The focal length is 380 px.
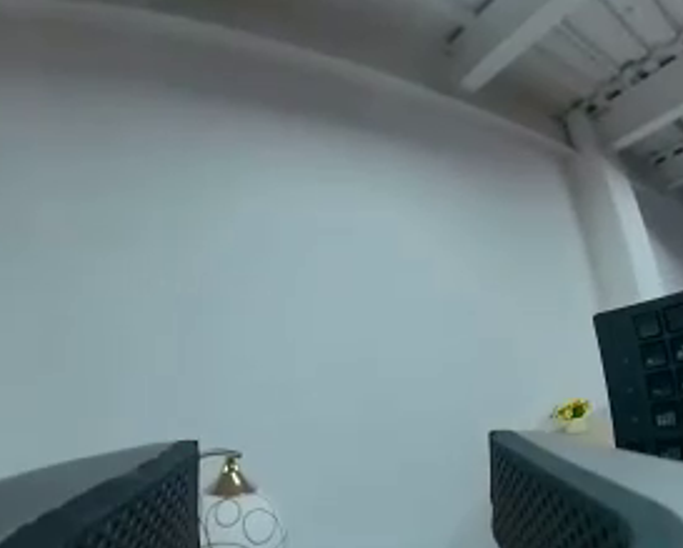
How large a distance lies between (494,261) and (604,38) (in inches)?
72.06

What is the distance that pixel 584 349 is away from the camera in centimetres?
217.3

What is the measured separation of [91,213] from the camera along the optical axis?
1.06 m

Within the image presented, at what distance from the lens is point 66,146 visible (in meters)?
1.05

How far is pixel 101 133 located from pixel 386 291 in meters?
1.22

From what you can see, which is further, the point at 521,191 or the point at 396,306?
the point at 521,191

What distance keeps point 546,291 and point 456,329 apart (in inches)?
33.35

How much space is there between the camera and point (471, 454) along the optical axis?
1543mm

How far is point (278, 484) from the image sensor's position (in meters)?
1.15

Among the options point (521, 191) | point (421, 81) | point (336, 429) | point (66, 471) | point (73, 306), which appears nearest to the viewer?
point (66, 471)

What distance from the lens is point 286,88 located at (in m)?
1.54

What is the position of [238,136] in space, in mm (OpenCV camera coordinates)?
(-399, -528, 1376)

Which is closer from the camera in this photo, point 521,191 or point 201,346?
point 201,346

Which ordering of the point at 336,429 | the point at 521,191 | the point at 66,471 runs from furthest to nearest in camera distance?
the point at 521,191
the point at 336,429
the point at 66,471

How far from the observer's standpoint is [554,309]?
6.897 feet

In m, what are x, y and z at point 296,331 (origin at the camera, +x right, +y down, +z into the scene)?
(-0.158, 0.202, 1.310)

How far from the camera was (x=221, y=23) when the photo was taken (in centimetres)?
136.4

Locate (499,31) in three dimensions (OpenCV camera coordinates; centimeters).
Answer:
(84.3, -130.4, 170.4)

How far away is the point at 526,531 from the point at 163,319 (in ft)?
3.92

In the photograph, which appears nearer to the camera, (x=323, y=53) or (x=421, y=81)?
(x=323, y=53)

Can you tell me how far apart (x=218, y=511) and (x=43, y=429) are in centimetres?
87.1

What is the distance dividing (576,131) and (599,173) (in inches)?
17.63

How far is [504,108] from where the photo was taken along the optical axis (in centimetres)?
227.3
